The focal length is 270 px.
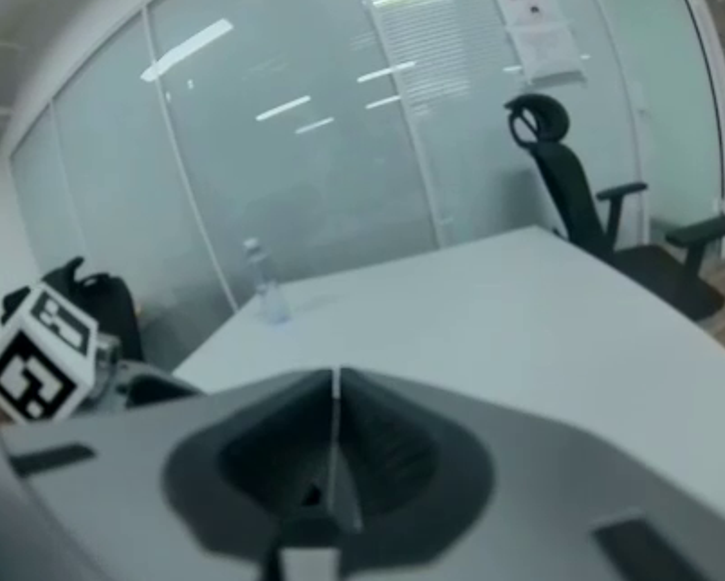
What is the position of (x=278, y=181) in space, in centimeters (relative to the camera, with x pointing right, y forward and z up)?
(-36.4, 107.4, 47.1)

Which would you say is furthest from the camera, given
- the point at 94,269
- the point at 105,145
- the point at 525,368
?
the point at 94,269

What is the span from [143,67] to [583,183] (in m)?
1.947

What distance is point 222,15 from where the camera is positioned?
2.444 ft

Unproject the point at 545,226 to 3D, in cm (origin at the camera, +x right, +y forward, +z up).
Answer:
(81.3, 107.0, 25.3)

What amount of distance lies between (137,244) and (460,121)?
1.829 metres

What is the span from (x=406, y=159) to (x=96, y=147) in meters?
1.838

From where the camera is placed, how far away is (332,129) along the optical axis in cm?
96.6

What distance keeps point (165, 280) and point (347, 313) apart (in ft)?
4.348

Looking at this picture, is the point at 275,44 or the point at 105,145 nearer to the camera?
the point at 275,44

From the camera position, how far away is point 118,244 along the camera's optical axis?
130.6cm

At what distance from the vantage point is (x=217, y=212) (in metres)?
1.158

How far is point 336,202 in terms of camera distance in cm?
109.7

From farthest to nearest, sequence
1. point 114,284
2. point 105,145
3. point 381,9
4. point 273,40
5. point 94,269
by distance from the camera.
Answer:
point 94,269 → point 105,145 → point 273,40 → point 381,9 → point 114,284

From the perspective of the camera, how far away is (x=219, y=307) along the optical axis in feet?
4.580

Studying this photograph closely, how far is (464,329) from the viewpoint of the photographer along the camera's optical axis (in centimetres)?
48.2

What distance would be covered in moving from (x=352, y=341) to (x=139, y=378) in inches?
15.49

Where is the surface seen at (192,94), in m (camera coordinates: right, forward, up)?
(-0.802, 0.918, 0.905)

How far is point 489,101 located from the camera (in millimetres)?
875

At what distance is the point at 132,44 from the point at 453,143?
5.877 feet

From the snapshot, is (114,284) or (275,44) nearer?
(114,284)

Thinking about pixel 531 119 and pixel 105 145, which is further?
pixel 105 145

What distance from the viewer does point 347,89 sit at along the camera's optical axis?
893 millimetres
